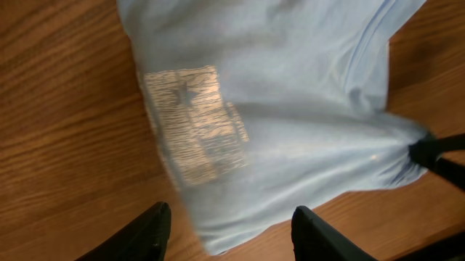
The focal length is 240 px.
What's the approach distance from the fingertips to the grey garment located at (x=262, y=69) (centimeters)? 13.2 cm from the fingertips.
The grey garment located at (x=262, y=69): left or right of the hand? Right, judging by the image.
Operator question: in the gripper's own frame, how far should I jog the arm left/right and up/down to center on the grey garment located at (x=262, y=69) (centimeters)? Move the gripper 2.5 cm to the right and 3.1 cm up.
